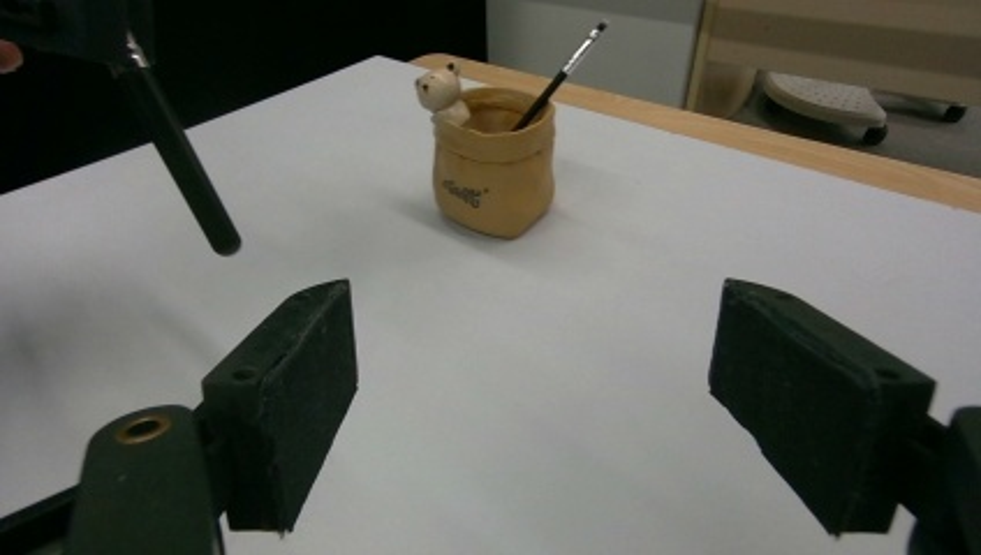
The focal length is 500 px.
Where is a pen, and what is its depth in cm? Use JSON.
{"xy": [568, 70], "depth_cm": 30.6}
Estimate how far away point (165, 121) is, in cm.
18.7
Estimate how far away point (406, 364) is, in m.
0.265
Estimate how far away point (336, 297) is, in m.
0.086
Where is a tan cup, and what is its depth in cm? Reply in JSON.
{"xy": [491, 167], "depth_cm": 30.4}
